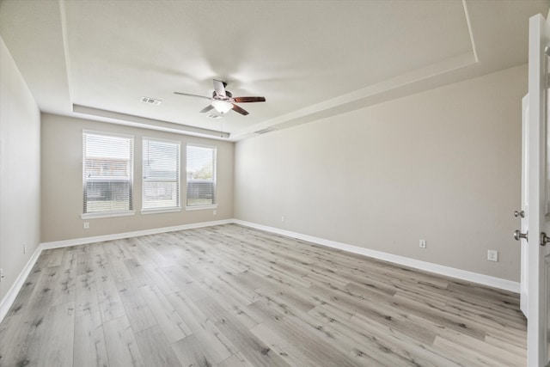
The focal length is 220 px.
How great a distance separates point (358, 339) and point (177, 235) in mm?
4459

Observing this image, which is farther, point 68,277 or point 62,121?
point 62,121

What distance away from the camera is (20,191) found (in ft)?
8.65

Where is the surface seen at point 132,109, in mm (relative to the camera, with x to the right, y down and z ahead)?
(-2783, -1446, 4285)

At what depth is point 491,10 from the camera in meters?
1.72

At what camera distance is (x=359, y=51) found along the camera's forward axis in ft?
7.89

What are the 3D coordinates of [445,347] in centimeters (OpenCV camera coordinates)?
(129, 124, 166)

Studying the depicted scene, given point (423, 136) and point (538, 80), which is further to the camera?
point (423, 136)

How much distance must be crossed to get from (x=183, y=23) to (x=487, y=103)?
352 cm

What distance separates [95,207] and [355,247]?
17.4 ft

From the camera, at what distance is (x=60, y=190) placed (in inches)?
166

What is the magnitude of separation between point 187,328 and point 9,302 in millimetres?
1926

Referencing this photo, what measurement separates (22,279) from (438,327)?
4.60m

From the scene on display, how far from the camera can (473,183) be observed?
2.77 m

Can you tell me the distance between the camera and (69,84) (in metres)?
2.90

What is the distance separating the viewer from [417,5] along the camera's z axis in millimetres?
1806

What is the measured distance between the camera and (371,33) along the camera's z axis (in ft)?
6.95

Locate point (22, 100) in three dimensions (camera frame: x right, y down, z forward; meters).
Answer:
(-3.11, -1.03, 2.70)

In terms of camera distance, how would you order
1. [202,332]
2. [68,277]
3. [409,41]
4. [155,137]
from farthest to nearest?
[155,137] > [68,277] > [409,41] > [202,332]

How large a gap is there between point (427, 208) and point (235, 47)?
10.8 ft

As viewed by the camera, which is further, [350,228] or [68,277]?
[350,228]

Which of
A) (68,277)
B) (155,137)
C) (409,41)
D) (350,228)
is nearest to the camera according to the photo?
(409,41)

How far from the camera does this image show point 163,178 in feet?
18.2
